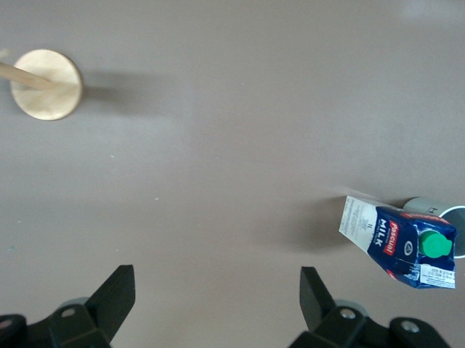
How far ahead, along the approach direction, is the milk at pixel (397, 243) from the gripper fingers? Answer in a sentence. The approach depth from the fingertips to the milk at pixel (397, 243) is about 19.2 centimeters.
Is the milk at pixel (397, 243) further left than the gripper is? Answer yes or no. no
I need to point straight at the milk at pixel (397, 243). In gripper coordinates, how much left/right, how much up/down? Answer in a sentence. Aligning the claw with the milk at pixel (397, 243) in the end effector's frame takes 21.9 centimeters right and 4.1 centimeters down.
